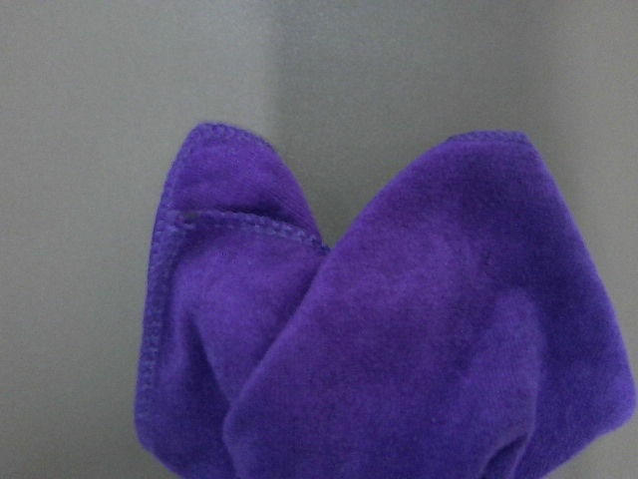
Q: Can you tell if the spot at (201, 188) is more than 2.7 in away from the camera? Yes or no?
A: Yes.
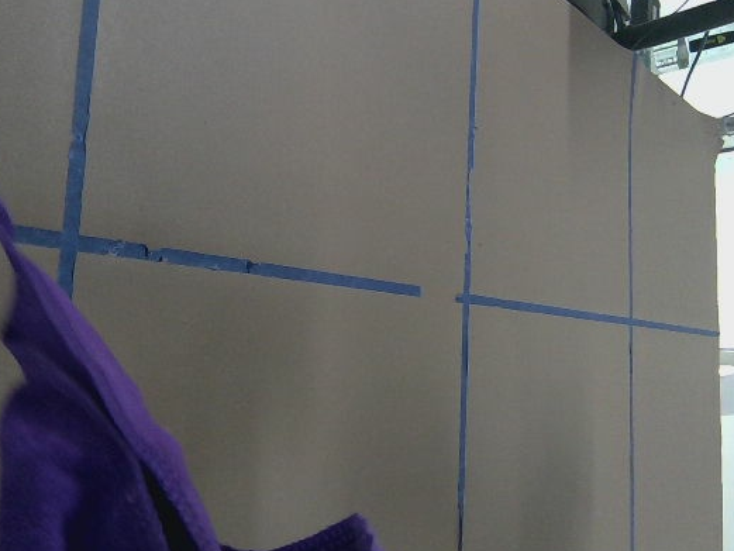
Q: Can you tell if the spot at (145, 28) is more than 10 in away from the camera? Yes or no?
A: Yes.
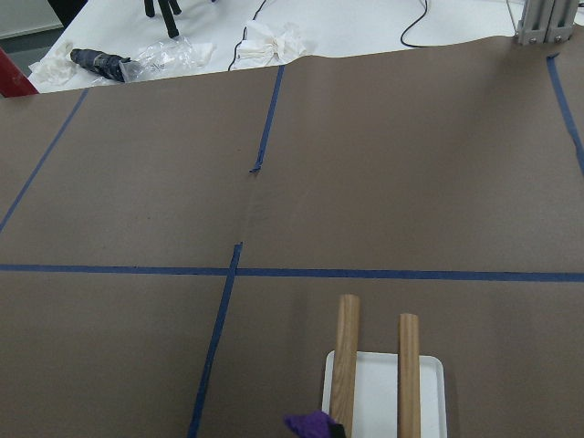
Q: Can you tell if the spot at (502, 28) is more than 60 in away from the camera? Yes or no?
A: No.
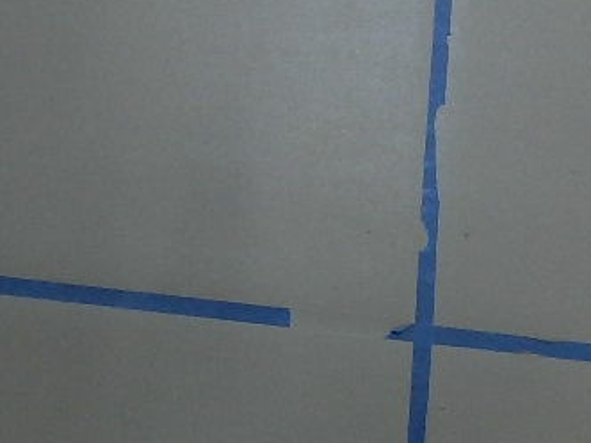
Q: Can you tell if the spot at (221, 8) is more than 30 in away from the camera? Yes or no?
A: No.
